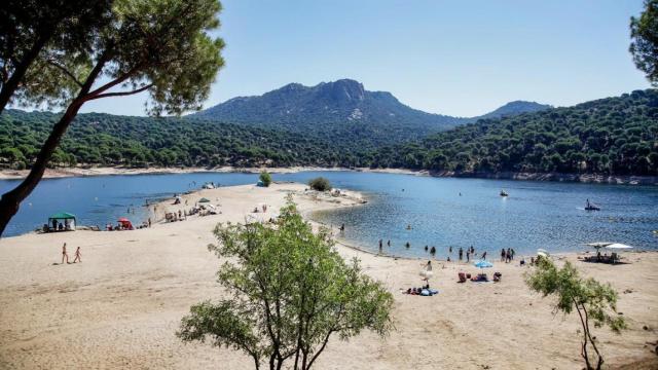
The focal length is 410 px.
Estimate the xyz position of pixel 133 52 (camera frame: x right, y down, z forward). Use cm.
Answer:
(-613, -413, 1297)

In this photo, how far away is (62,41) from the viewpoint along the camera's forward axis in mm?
12289

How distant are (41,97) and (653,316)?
1226 inches

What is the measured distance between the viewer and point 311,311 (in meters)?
9.97

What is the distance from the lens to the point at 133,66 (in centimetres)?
1331

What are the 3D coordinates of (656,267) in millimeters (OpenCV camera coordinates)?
(28095, 7101, 35562)

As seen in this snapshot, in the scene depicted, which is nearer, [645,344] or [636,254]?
[645,344]

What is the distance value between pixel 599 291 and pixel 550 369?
189 inches

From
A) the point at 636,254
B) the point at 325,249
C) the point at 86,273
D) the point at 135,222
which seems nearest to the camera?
the point at 325,249

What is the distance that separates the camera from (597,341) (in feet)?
63.7

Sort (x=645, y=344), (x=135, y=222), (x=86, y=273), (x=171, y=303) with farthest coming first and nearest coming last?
(x=135, y=222) > (x=86, y=273) > (x=171, y=303) > (x=645, y=344)

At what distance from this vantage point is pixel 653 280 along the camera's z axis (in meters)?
31.2

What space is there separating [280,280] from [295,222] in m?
1.55

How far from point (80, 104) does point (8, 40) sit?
7.26 ft

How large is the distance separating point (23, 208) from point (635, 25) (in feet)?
301

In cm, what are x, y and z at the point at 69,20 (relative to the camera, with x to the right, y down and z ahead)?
(-729, -463, 1164)

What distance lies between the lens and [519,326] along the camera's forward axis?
21.9 m

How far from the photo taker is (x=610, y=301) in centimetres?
1406

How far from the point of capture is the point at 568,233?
190 ft

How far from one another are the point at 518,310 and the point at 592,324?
3769mm

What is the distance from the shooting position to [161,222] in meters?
58.9

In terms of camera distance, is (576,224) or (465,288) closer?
(465,288)
